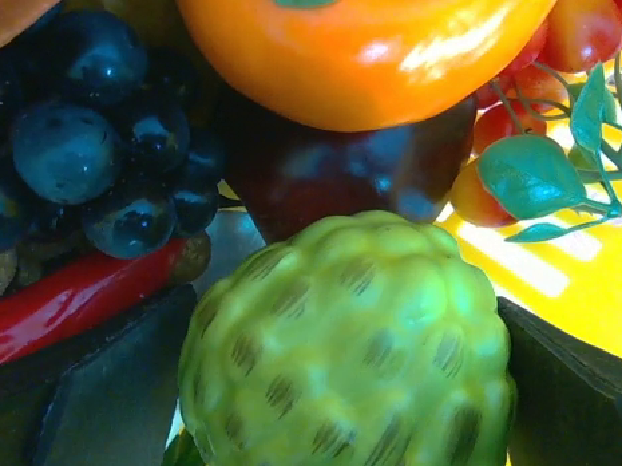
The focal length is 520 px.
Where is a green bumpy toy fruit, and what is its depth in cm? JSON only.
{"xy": [348, 394], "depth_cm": 9.0}
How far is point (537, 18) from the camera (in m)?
0.103
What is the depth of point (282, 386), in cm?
9.0
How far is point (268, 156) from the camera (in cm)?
14.2
